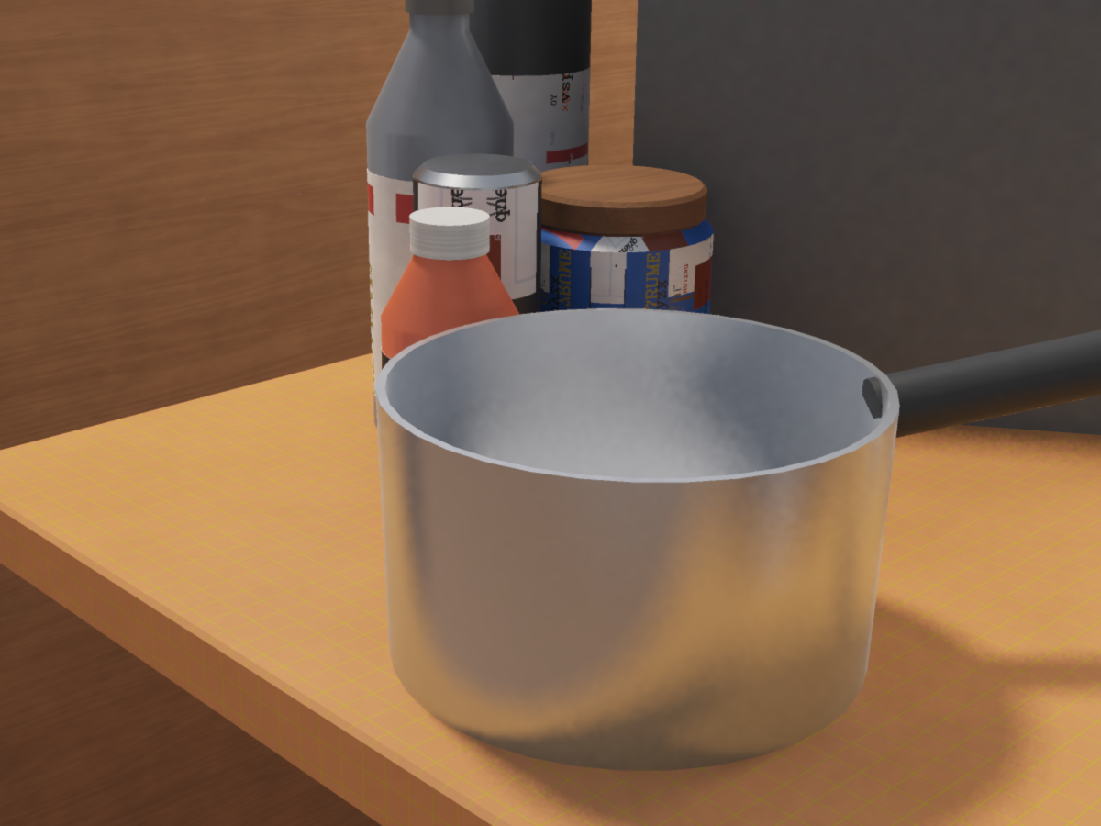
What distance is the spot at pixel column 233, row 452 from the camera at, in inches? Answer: 28.6 inches
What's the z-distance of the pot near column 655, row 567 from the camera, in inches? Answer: 18.3 inches
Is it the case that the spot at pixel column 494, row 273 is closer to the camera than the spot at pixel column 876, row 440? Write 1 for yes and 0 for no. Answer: 0
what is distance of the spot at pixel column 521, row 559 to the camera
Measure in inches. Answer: 18.6 inches
